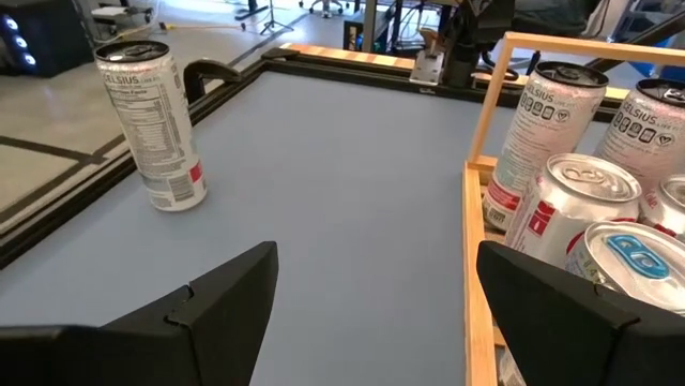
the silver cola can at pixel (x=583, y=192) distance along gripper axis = 0.103 meters
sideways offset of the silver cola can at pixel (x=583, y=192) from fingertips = 0.136 meters right
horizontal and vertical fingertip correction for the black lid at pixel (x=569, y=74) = 0.177 meters right, 0.053 meters up
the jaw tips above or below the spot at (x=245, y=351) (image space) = above
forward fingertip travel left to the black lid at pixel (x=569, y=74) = 0.209 meters
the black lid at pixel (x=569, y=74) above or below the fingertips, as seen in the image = above
